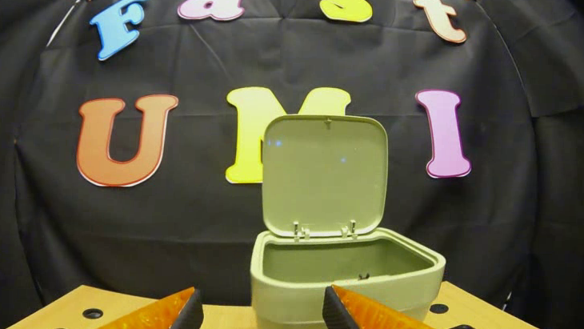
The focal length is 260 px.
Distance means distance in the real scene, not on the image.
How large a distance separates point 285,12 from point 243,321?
97.7 centimetres

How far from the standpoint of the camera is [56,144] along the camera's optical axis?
493mm

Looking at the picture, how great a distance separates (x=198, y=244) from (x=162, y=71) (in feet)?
1.786

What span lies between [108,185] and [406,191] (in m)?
0.815

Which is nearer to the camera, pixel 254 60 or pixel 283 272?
pixel 283 272

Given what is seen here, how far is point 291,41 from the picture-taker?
0.689 m

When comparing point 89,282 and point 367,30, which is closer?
point 89,282

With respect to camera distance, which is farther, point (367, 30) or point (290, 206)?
point (367, 30)

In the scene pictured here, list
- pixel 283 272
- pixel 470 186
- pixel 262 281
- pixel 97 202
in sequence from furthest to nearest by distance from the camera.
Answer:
1. pixel 470 186
2. pixel 97 202
3. pixel 283 272
4. pixel 262 281

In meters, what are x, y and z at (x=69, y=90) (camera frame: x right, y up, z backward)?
(-0.655, 0.280, -0.520)

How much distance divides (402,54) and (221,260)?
89.4cm

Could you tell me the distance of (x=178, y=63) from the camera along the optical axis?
0.621m

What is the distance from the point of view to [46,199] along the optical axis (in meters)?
0.467

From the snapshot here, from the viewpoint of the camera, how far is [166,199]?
1.863ft

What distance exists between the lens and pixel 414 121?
27.42 inches

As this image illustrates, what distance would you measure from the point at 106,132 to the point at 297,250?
597 millimetres

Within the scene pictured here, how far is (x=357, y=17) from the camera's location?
0.720 metres

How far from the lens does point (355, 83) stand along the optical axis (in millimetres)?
709

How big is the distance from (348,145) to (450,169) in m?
0.504

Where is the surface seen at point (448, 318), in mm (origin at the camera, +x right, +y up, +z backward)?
(365, -370, -388)

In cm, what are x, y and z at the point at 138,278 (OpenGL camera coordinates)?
(-40.4, -34.1, -52.7)

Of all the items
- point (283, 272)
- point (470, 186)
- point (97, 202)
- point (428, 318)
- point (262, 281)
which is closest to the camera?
point (262, 281)

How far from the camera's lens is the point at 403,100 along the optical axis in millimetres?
712
